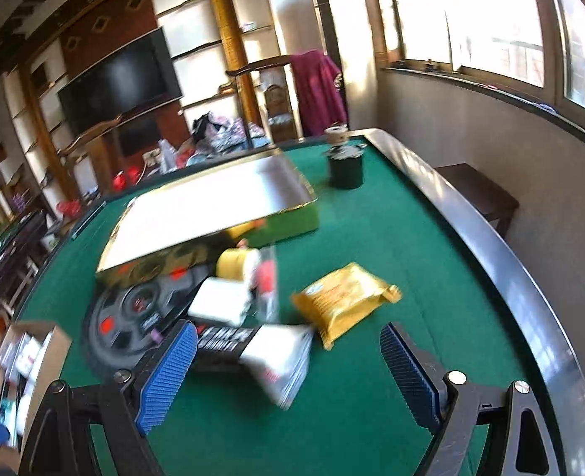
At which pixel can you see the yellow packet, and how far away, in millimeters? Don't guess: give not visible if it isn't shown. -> 344,298, 206 mm
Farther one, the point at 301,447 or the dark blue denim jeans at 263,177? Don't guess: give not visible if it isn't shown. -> not visible
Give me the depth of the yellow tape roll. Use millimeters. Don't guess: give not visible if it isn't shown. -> about 253 mm
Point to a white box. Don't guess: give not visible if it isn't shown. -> 221,300
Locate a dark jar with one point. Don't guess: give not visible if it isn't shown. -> 347,164
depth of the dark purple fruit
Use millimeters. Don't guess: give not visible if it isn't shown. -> not visible
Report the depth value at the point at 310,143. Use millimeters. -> about 588 mm
